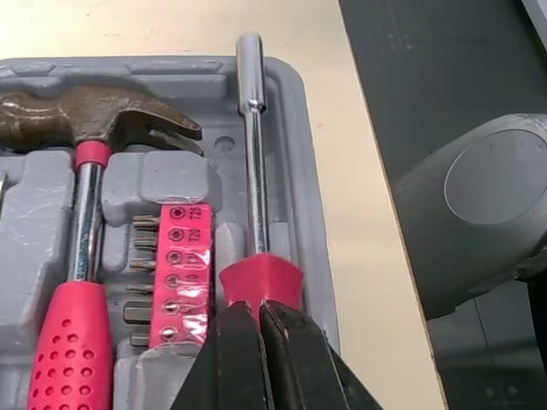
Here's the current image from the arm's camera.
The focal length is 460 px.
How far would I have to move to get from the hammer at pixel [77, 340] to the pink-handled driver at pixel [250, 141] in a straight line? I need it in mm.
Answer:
around 78mm
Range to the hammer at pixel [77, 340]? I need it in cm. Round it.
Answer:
around 12cm
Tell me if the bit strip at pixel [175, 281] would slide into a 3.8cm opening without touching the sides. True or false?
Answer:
true
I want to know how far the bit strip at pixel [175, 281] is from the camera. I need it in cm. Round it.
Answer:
around 13cm
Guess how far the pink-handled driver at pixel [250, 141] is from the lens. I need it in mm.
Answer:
around 140mm
